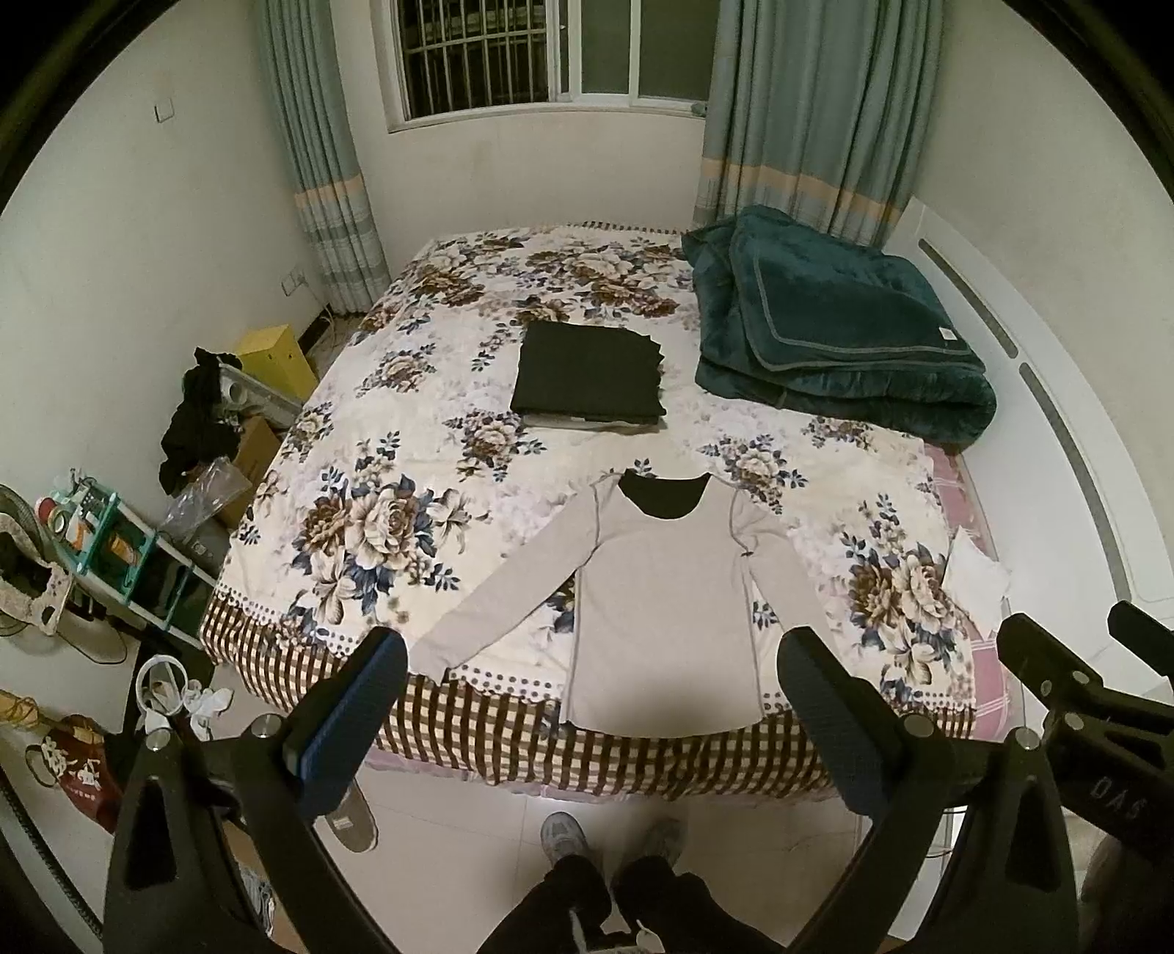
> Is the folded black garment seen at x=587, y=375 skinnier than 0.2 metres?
no
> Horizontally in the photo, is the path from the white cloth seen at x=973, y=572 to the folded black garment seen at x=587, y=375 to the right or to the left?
left
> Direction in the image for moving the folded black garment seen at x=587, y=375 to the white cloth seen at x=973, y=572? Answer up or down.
down
